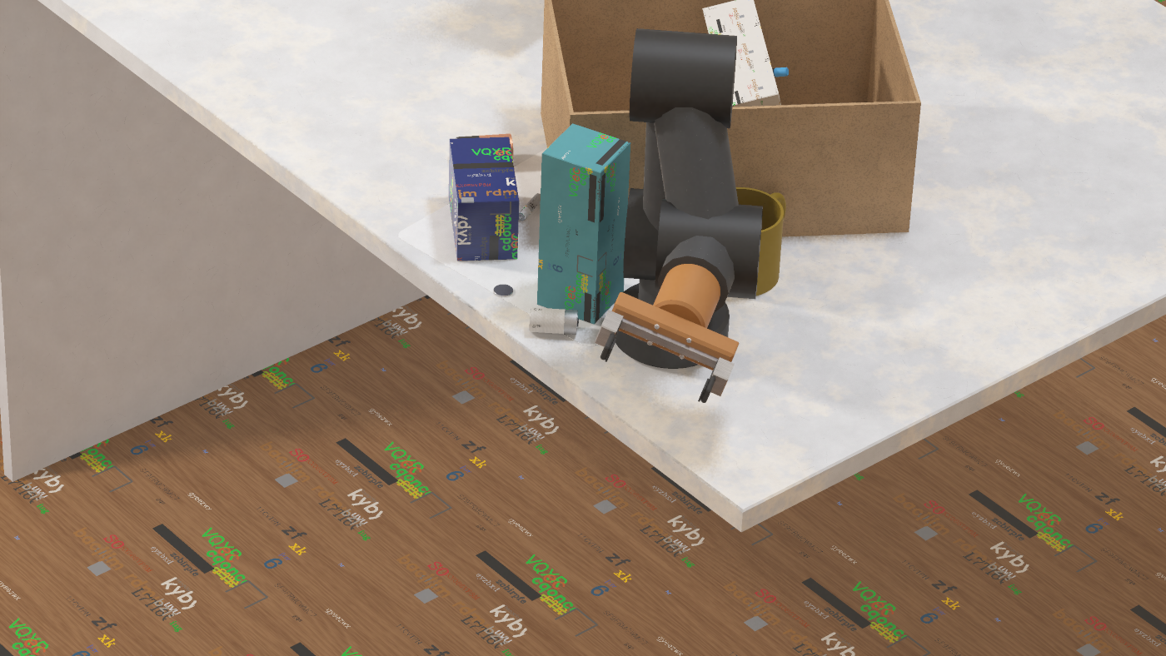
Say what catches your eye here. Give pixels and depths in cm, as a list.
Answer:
- battery [554, 320]: 452.7 cm
- coin [503, 290]: 459.9 cm

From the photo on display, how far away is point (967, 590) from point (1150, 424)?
1.483 ft

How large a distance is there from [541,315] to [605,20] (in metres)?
0.443

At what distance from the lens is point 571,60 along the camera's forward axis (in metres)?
4.839

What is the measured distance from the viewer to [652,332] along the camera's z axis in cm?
418.6

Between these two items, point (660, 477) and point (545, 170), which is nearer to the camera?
point (545, 170)

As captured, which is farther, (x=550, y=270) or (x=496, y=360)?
(x=496, y=360)

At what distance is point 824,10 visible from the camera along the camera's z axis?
4.837 metres

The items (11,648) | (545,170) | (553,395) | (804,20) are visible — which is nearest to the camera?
(545,170)

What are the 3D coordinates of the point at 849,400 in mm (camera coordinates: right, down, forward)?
(277, 76, 4466)

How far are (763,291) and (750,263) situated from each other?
33.5 centimetres

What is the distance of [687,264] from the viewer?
425.2cm

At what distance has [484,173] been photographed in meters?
4.643

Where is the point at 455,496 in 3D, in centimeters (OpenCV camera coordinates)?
(-16.6, 22.1, 562.4)

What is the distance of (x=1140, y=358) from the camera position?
19.419ft

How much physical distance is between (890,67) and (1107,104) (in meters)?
0.316

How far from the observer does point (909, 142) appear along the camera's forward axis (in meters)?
4.645

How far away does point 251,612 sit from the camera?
5.422m
